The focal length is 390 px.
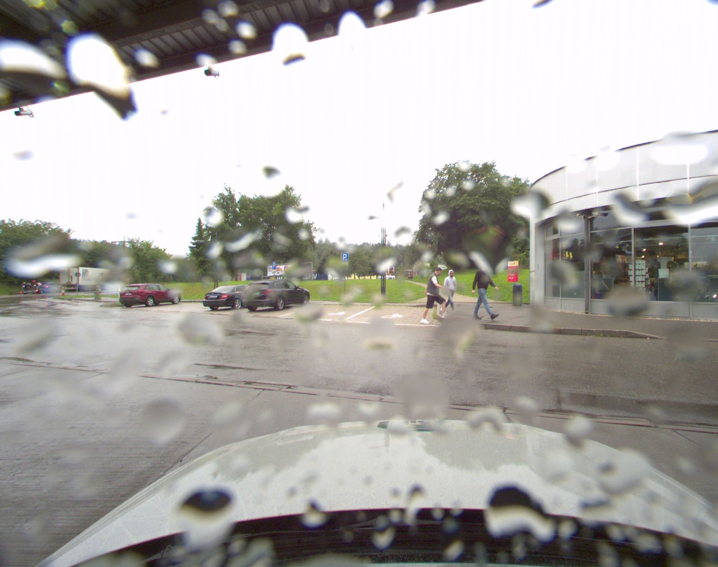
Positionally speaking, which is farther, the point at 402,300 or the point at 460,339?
the point at 402,300

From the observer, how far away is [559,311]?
1370cm

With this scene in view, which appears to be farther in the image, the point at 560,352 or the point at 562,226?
the point at 562,226

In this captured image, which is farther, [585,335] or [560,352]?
[585,335]

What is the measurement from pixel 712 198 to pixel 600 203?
306 cm

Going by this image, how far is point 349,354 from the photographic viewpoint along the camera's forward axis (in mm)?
7925

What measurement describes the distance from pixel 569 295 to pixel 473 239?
3512 centimetres

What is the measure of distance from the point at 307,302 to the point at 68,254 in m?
75.2

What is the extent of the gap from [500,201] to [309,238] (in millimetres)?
25984

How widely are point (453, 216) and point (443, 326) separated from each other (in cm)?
3901

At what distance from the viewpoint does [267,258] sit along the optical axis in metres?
63.7

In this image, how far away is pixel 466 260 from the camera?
44.4 m

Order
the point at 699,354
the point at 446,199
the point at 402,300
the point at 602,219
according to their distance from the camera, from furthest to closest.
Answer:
1. the point at 446,199
2. the point at 402,300
3. the point at 602,219
4. the point at 699,354

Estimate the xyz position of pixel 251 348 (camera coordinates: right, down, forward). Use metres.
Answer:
(-2.39, 1.44, 9.14)

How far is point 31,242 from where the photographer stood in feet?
206

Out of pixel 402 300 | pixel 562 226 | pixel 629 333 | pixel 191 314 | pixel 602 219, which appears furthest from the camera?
pixel 402 300

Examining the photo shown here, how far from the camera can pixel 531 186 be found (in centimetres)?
1651

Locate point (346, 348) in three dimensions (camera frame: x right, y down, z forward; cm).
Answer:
(-25, 140, 852)

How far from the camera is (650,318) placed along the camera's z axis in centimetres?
1077

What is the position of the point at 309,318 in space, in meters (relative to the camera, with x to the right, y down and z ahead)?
(-1.96, 1.42, 16.09)

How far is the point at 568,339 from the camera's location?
8689 mm

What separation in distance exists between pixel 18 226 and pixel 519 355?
85349 mm

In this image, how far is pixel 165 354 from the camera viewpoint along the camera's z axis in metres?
8.71
